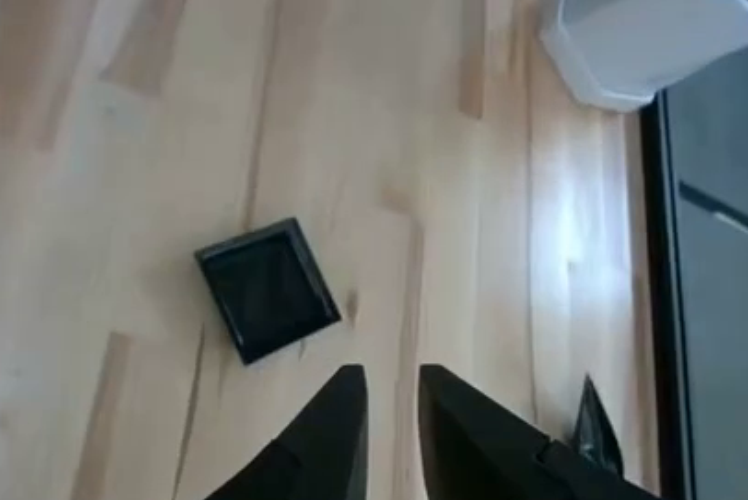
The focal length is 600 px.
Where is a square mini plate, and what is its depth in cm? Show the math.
Position in the image: (268, 286)
Endpoints: (243, 234), (293, 341)
Apparent size = sqrt((293 - 243)^2 + (341 - 234)^2) = 118 px
True size ≈ 6.2 cm
Depth = focal length * true size / apparent size = 600 * 6.2 / 118 = 31.5 cm
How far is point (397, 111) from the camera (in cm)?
40.3
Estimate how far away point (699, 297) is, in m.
2.019
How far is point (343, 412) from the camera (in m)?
0.084
